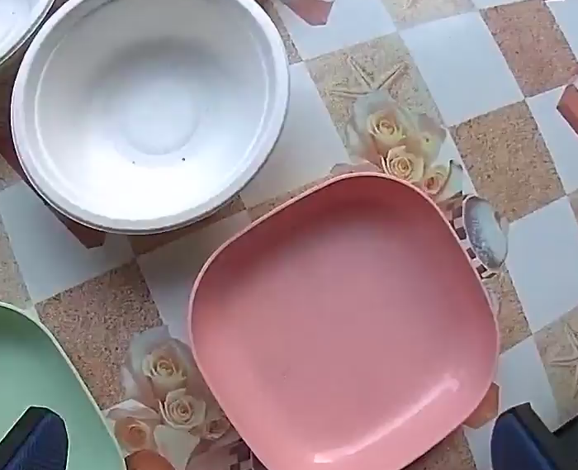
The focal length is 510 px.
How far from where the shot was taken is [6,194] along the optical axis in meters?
0.256

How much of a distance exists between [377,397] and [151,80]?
0.214m

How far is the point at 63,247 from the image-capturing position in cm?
25.9

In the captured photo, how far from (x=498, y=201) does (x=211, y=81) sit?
185mm

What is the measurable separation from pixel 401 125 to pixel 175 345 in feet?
0.594

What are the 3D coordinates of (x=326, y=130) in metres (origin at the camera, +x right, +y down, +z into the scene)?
(0.021, -0.060, 0.288)

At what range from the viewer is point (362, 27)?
29.8 centimetres

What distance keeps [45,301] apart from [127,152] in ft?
0.303

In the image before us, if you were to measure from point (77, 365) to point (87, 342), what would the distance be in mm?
14

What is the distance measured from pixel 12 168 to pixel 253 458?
0.213 m

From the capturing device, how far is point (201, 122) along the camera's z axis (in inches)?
10.30

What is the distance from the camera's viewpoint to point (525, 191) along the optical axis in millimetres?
302

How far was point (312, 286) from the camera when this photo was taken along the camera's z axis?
273 millimetres

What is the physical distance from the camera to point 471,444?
10.93 inches

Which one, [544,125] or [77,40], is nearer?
[77,40]

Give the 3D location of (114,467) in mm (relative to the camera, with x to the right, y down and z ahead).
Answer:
(-93, 122, 239)

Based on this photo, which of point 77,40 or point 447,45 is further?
point 447,45

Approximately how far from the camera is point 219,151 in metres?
0.252

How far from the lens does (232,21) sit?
24.3cm

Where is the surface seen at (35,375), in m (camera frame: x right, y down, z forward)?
(-0.139, 0.075, 0.248)
